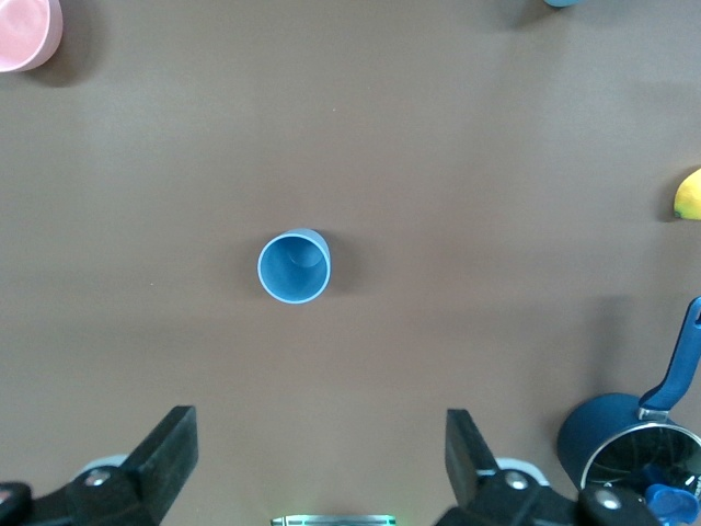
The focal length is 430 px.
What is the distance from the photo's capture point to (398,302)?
0.575 meters

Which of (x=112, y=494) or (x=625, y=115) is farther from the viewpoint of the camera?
(x=625, y=115)

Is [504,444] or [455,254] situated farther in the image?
[504,444]

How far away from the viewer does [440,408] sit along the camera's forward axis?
61.4 centimetres

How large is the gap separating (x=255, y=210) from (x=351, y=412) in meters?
0.318

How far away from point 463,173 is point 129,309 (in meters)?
0.485

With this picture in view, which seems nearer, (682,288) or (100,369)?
(682,288)

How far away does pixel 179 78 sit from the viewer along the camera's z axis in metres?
0.509

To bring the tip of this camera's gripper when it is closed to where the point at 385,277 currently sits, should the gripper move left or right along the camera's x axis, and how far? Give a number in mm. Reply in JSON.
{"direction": "right", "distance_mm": 53}

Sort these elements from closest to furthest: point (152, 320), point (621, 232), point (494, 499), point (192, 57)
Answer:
point (494, 499) < point (192, 57) < point (621, 232) < point (152, 320)

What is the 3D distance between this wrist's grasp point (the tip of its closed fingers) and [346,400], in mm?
469

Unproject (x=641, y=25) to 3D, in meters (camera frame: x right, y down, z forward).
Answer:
(0.335, -0.278, 0.489)

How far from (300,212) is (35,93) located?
354mm

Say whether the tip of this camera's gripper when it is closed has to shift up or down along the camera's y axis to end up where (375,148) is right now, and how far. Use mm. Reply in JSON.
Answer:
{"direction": "up", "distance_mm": 204}

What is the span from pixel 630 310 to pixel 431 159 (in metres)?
0.344

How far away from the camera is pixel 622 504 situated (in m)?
0.093

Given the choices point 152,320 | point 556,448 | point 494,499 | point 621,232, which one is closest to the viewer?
point 494,499

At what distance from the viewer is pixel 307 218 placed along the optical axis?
54.9cm

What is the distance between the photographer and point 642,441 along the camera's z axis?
53.4 centimetres

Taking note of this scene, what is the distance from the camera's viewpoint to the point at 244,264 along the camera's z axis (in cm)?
56.5

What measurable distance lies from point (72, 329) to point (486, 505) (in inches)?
25.81

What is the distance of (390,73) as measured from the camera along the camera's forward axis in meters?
0.505

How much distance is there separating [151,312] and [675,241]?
70.8 centimetres

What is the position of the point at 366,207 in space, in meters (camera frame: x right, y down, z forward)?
(0.017, -0.073, 0.545)

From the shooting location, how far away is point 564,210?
54.2 cm

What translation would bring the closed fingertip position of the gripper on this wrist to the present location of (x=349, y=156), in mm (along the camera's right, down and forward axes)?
(7, -195, 365)

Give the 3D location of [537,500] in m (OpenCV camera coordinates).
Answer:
(0.043, 0.055, 0.099)
